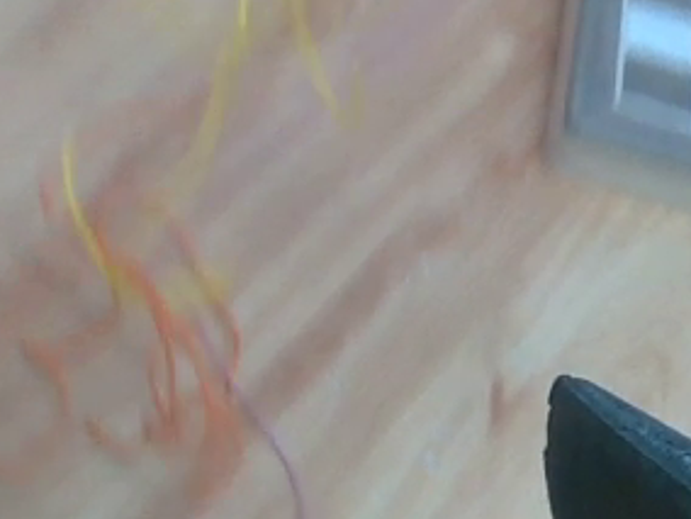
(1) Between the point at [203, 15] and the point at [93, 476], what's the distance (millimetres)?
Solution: About 213 mm.
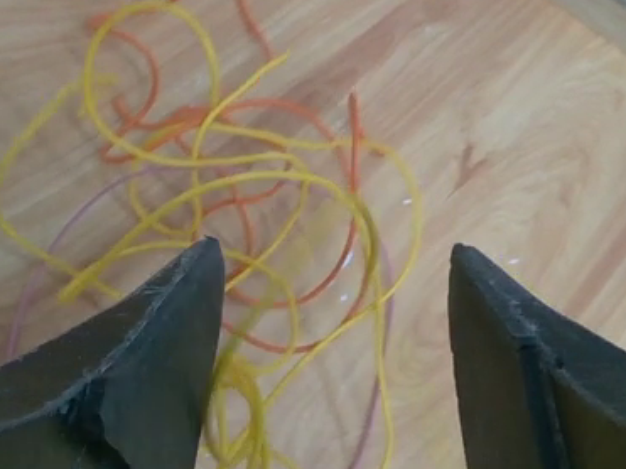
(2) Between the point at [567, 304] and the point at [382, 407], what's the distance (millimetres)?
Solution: About 101 mm.
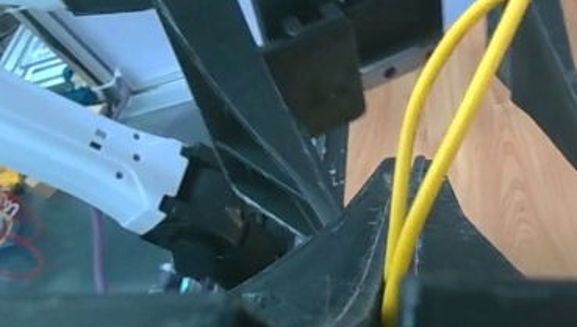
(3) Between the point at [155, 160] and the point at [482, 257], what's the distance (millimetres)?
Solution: About 463 mm.
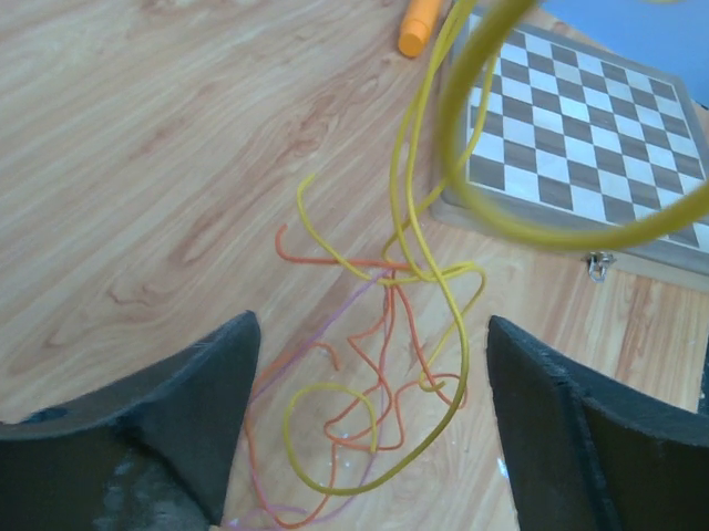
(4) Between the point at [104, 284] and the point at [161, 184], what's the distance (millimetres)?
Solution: About 82 mm.
